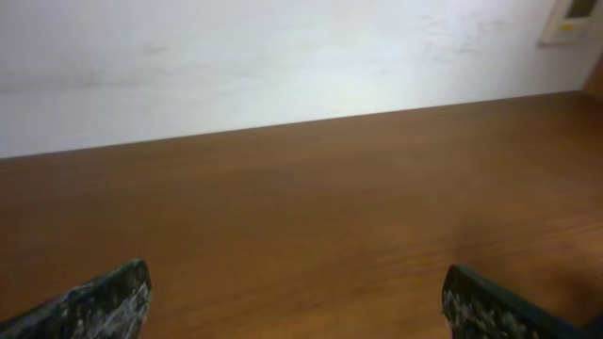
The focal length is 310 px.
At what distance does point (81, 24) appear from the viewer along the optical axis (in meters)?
0.469

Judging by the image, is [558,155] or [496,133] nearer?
[558,155]

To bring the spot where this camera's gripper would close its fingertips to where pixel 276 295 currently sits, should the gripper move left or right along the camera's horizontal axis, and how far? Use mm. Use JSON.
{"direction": "left", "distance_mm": 27}

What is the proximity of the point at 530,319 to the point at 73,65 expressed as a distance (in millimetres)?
636

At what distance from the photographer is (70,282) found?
0.341 m

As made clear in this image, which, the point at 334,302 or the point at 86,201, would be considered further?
the point at 86,201

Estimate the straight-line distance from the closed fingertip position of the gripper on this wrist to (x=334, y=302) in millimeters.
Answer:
259

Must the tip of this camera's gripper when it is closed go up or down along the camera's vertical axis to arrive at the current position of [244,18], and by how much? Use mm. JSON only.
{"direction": "up", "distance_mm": 298}

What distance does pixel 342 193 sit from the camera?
1.568 feet

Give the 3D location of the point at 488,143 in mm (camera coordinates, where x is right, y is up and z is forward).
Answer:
(378, 54, 616)

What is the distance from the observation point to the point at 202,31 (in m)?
0.523

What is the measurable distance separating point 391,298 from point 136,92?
52.9 centimetres

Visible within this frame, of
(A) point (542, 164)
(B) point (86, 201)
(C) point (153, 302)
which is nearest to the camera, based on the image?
(C) point (153, 302)

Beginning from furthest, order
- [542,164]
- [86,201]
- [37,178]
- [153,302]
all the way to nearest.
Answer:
[542,164], [37,178], [86,201], [153,302]

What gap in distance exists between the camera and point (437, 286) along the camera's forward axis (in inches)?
13.58

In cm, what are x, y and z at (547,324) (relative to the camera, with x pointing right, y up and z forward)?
(4.9, -3.1, 6.1)

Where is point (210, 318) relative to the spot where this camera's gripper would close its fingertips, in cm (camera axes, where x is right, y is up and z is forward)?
(-9.2, -11.8, 21.4)

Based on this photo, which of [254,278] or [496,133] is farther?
[496,133]

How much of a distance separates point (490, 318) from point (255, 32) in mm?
568

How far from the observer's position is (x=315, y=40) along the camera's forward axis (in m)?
0.586

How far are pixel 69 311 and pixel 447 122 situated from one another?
2.439 feet

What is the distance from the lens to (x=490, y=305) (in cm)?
7.4

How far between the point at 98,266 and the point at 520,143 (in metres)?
0.753

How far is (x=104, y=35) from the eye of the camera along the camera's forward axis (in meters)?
0.485

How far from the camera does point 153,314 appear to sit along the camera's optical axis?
1.024 ft

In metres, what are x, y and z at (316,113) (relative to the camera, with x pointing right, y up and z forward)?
(0.031, 0.125, 0.676)

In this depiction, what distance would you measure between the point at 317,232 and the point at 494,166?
365 mm
